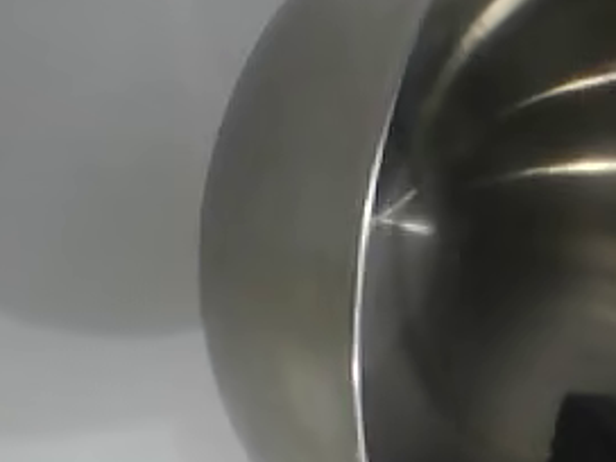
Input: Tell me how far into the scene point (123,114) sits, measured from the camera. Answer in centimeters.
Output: 36.6
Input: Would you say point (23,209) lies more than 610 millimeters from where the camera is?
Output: No.
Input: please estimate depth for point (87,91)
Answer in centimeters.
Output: 35.9
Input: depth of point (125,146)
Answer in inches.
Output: 14.5
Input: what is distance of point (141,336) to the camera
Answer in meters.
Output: 0.377
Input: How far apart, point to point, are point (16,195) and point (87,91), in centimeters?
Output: 4.0
